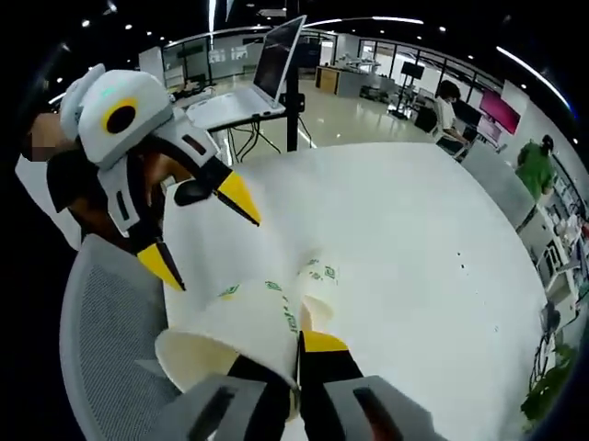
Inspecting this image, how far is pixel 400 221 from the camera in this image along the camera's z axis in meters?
0.39

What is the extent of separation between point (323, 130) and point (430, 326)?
2.58 m

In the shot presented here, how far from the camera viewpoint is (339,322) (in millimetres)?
267

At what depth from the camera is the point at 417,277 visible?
0.31m

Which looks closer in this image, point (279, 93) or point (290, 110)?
point (279, 93)

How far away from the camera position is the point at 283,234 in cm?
35.7

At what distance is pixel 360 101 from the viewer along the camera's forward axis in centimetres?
358.6

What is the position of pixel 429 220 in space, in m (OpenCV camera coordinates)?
(0.337, -0.038, 0.402)

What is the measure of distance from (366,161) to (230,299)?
0.57 meters

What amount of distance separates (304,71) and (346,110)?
9.419 feet

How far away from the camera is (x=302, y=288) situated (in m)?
0.24

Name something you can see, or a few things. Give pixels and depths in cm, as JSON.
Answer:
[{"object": "held paper cup", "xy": [234, 336], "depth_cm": 5.8}]

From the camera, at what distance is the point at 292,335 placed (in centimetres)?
8.2

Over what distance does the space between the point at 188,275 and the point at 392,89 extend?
5702 millimetres

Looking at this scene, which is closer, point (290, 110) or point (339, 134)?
point (290, 110)

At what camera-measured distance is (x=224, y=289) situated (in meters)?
0.29

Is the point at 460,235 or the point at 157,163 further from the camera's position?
the point at 460,235

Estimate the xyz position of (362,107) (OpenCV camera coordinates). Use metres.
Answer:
(1.381, -2.659, 3.212)
